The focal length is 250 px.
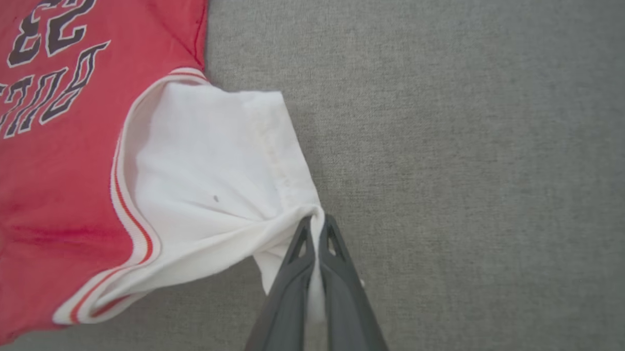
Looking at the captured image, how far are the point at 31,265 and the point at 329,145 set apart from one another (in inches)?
7.63

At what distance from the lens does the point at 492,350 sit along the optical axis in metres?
0.109

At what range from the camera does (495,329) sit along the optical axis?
11.0 cm

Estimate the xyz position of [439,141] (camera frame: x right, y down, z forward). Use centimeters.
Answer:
(6.5, -1.7, 13.1)

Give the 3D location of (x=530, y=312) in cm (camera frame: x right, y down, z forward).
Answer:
(9.7, 6.1, 10.9)

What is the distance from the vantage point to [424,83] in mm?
138

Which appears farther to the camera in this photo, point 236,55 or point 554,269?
point 236,55

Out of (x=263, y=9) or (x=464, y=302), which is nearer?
(x=464, y=302)

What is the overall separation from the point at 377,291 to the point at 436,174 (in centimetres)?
6.5

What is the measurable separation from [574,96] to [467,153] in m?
0.059

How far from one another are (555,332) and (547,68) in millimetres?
126

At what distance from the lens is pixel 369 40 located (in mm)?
149

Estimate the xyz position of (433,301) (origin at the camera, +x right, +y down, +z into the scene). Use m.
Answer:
(0.057, 0.059, 0.118)

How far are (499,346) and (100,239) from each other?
218 mm

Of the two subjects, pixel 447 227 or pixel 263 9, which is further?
pixel 263 9

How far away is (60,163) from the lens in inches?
6.11

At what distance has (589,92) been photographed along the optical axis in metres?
0.119

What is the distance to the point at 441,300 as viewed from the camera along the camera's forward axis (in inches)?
4.63

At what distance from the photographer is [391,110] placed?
13.9cm

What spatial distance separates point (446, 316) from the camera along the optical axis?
0.380ft
